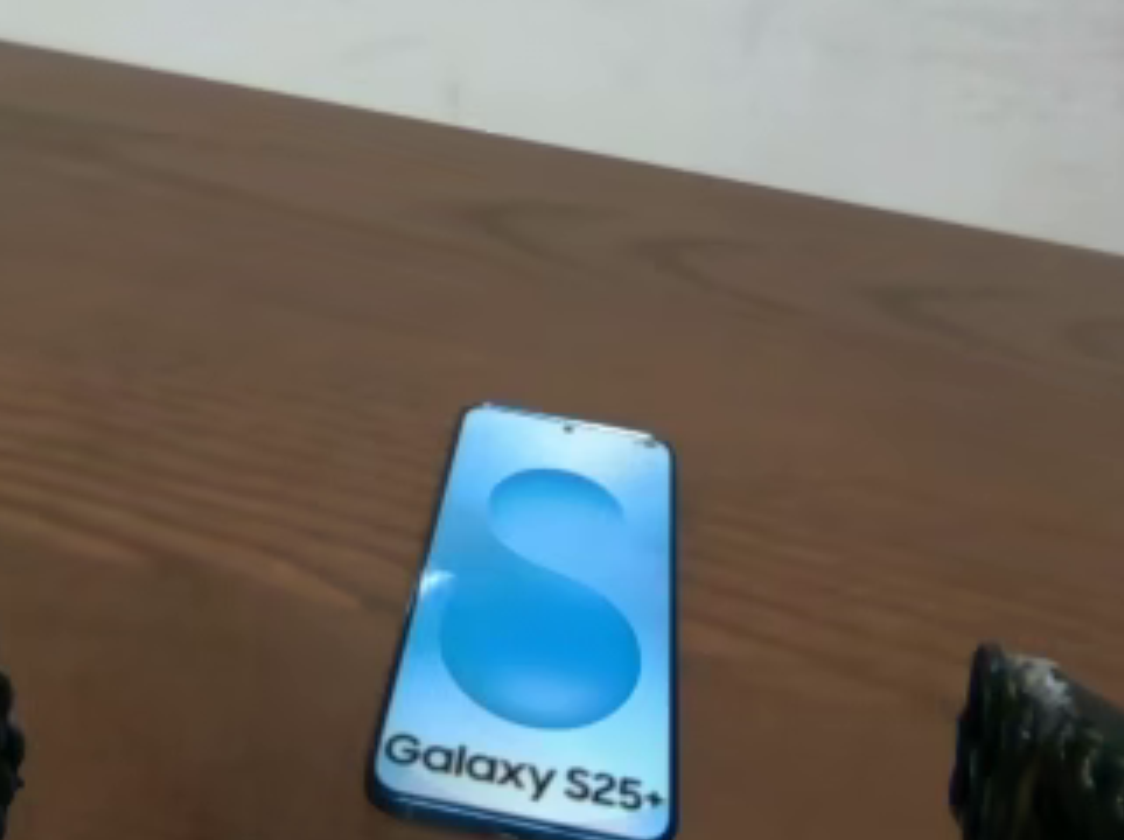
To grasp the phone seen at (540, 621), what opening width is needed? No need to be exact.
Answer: The phone seen at (540, 621): about 73 millimetres.
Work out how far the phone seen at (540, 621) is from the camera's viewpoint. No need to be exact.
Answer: Maybe 314 millimetres.
